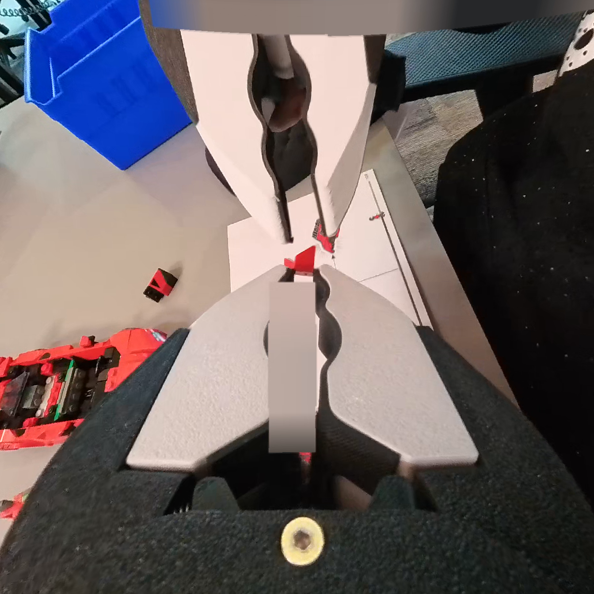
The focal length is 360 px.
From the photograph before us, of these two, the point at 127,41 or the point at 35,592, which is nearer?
the point at 35,592

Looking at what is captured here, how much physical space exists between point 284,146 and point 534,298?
8.32 inches

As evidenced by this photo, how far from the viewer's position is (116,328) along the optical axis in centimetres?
29.6

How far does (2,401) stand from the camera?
0.259 m

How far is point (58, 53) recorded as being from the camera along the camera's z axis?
44.7 cm

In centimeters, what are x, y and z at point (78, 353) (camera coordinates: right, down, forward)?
(-15.7, 4.0, 26.3)

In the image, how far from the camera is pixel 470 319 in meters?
0.193

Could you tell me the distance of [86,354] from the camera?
0.265 meters

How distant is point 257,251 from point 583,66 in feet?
0.689

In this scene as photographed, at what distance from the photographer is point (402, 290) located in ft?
0.707

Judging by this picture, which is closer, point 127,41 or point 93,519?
point 93,519

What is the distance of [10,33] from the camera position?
324.5cm

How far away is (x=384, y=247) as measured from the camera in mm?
234

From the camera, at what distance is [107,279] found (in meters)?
0.329

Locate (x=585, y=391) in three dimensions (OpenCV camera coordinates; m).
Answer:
(0.128, 0.041, 0.154)

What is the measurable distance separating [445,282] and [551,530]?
0.169 meters

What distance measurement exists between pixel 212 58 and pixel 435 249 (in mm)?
159

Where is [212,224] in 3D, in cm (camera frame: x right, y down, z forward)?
(-7.2, -6.4, 31.0)

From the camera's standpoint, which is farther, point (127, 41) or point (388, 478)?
point (127, 41)

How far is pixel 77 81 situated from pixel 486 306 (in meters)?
0.379

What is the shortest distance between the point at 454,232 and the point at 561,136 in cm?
7.5
